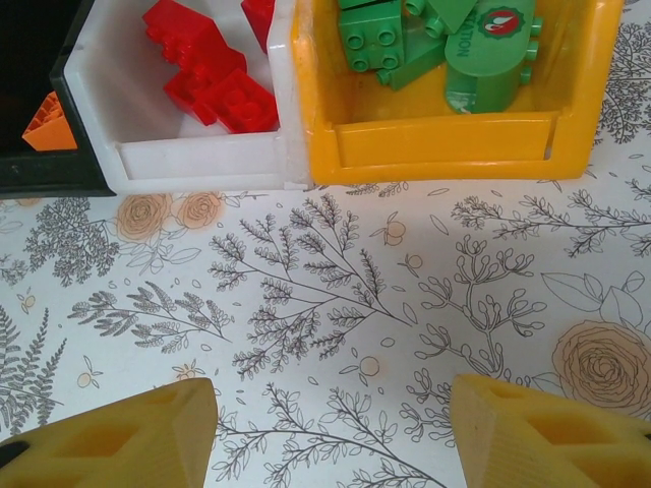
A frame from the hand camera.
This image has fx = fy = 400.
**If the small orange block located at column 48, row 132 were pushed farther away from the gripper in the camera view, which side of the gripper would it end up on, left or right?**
left

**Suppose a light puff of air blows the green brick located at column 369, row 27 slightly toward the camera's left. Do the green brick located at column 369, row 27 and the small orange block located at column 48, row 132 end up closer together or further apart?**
closer together

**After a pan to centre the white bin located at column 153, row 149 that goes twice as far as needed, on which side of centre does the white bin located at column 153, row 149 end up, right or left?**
right

